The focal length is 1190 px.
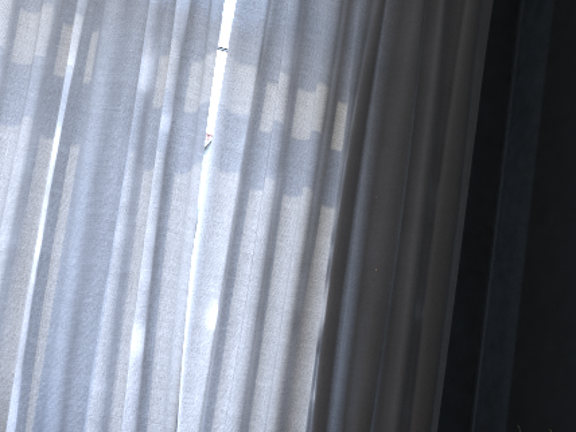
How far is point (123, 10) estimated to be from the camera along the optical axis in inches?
143

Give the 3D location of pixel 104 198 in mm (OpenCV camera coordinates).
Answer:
(-541, -51, 3483)

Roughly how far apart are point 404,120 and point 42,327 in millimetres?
1397

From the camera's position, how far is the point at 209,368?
361 centimetres

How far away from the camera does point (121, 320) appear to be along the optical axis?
3.43 m

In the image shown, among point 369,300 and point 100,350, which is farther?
point 369,300

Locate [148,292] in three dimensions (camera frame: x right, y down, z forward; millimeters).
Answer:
(-412, 227, 3504)

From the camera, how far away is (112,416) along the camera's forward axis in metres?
3.38

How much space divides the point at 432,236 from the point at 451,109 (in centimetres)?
44

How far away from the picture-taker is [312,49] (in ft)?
12.7

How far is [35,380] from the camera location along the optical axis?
3.32 meters

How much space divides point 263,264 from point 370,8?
956mm

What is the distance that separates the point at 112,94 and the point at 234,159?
44cm

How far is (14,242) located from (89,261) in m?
0.22

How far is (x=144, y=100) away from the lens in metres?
3.60

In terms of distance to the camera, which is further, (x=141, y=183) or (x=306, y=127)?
(x=306, y=127)

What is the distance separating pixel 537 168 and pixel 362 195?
682mm

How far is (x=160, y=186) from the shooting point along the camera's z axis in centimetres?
361

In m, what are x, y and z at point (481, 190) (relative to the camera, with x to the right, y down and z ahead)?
(0.69, -0.09, 4.34)

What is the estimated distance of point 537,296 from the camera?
4032 millimetres

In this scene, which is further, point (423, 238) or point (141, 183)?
point (423, 238)
